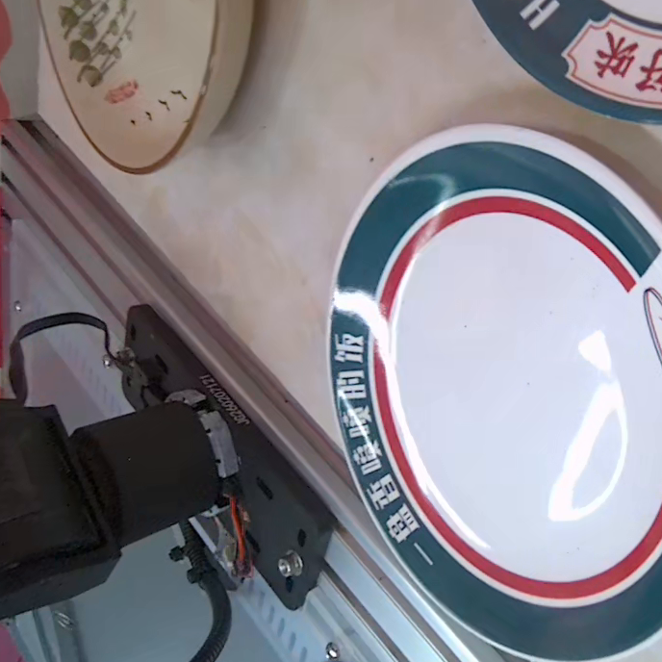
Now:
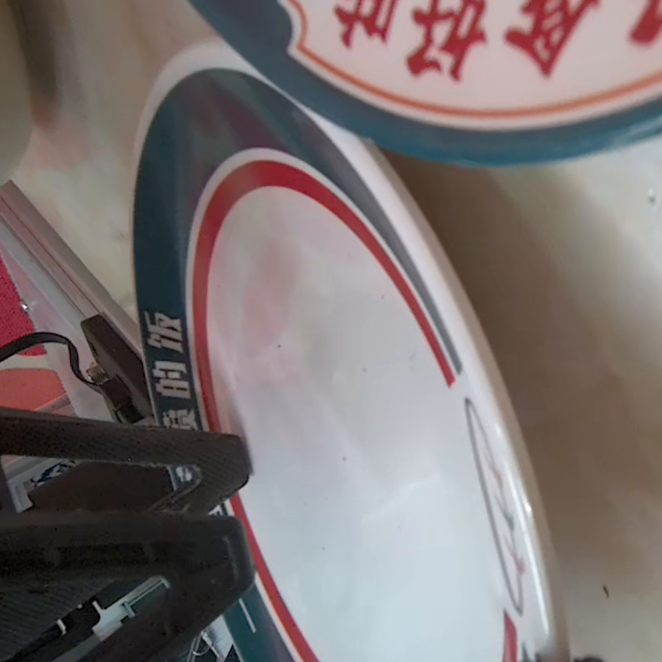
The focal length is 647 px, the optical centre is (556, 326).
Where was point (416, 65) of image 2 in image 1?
[641, 87]
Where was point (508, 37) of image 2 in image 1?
out of view
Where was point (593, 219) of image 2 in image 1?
out of view
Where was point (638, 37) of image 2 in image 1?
out of view
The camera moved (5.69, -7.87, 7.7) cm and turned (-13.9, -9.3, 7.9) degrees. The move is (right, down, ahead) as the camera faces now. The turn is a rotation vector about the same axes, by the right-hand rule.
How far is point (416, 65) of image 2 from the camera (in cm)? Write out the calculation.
Match in image 1: (641, 87)
Lens distortion: small, but non-square pixels can throw off triangulation
Depth ≈ 7.6 cm
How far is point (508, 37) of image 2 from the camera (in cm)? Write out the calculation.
Match in image 1: out of view, so can't triangulate
Depth ≈ 6.8 cm
